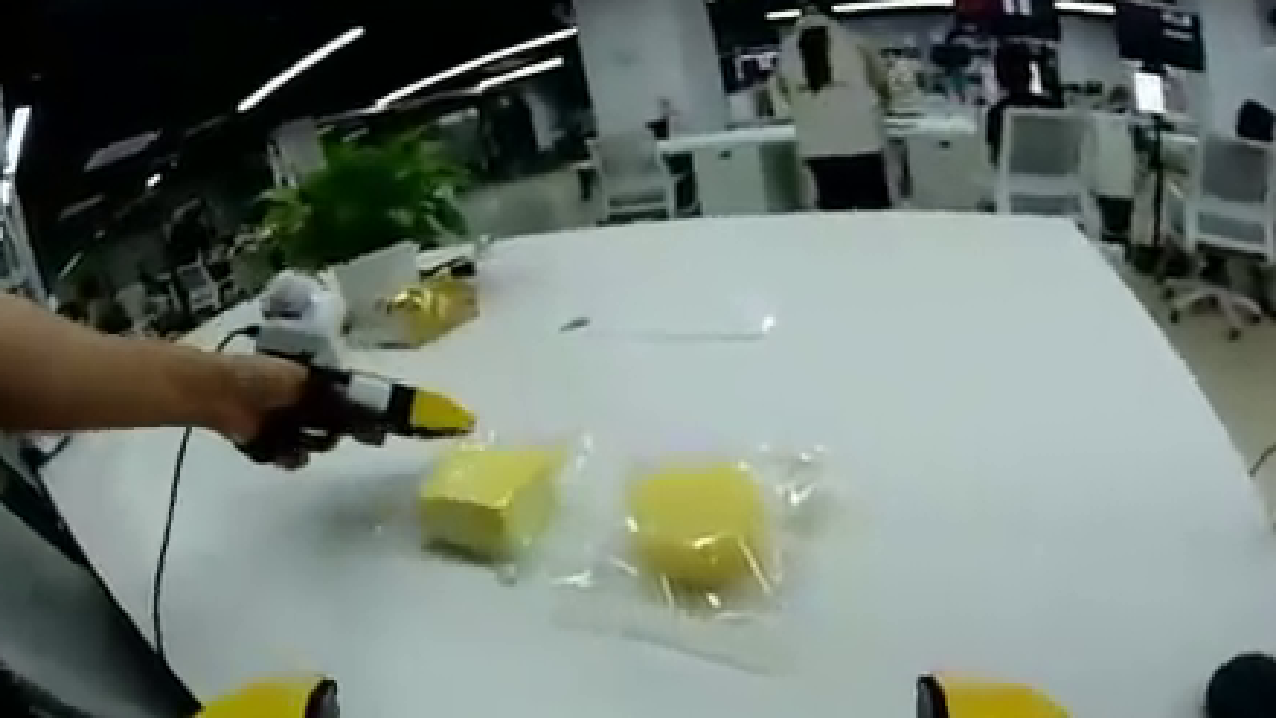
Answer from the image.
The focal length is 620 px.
Prompt: How broad is the squarish yellow silicone block near (486, 498) (mm)? A rough figure will do. Don't use digits.
Response: Ninety-one millimetres.

Prompt: The round yellow silicone block near (699, 515) width (mm)? A rough figure will do. Don't use digits.
Response: Seventy-five millimetres.

Prompt: How far from the camera would you say the squarish yellow silicone block near (486, 498) is (mm)? A rough figure will do. Don't use digits.
Response: Three hundred eighty-five millimetres.

